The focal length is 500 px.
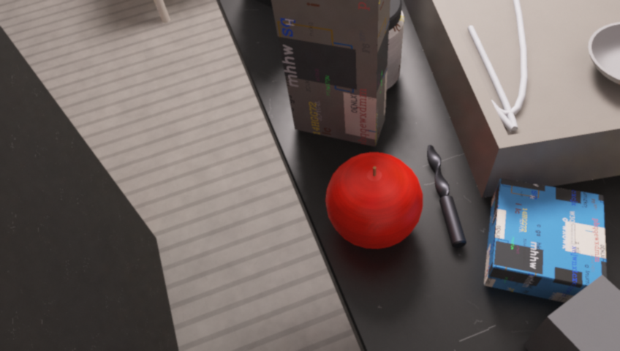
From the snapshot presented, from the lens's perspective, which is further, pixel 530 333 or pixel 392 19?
pixel 392 19

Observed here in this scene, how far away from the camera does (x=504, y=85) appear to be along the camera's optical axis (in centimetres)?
53.7

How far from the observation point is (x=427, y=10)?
1.776ft

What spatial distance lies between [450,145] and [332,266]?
175 millimetres

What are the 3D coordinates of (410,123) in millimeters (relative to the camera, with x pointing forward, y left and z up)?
(524, -105, 54)

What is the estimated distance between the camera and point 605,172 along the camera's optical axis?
0.459 metres

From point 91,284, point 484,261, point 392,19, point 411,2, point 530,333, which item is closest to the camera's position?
point 530,333

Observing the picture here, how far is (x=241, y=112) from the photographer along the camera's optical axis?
1.438m

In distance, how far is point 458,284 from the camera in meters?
0.420

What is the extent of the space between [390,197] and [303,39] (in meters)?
0.152

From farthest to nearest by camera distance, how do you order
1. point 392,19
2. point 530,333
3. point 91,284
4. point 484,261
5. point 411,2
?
point 91,284, point 411,2, point 392,19, point 484,261, point 530,333

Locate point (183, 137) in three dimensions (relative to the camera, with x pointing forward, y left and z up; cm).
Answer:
(140.3, 35.2, 10.5)

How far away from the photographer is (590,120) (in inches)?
19.71

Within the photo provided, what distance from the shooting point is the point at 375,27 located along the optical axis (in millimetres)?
388

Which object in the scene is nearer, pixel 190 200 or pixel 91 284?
pixel 91 284

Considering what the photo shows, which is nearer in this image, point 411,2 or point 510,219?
point 510,219

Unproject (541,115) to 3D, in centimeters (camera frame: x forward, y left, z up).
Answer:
(51.0, -23.5, 6.1)

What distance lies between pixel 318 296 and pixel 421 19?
2.303 ft

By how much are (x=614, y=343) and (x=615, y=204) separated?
0.169 m

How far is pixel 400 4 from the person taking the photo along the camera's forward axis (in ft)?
1.598

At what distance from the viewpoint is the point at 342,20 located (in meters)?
0.393

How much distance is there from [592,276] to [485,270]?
0.078 meters

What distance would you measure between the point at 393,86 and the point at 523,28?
6.69 inches
